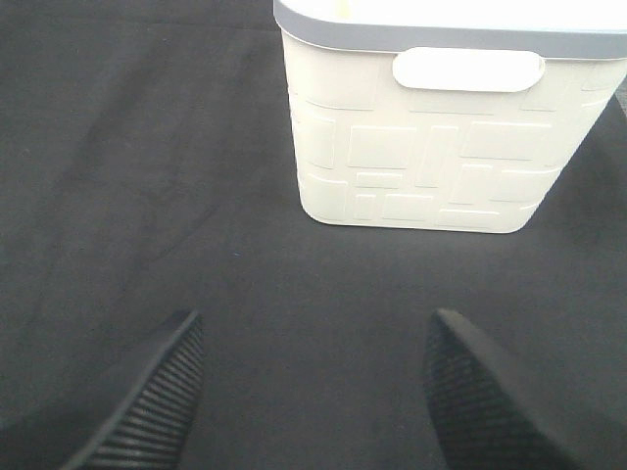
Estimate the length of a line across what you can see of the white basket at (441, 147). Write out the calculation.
Physical size ≈ 21.7 cm
Opposite edges: (291, 117), (599, 117)
Size in pixels = 599 - 291 = 308 px
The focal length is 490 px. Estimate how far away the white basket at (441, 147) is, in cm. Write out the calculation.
Distance from the camera = focal length * physical size / size in pixels = 490 * 21.7 / 308 = 34.5 cm
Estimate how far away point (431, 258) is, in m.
0.429
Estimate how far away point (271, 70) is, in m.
0.602
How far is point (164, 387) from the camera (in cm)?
8.9
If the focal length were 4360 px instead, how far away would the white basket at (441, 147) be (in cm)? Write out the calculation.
Distance from the camera = focal length * physical size / size in pixels = 4360 * 21.7 / 308 = 307.2 cm
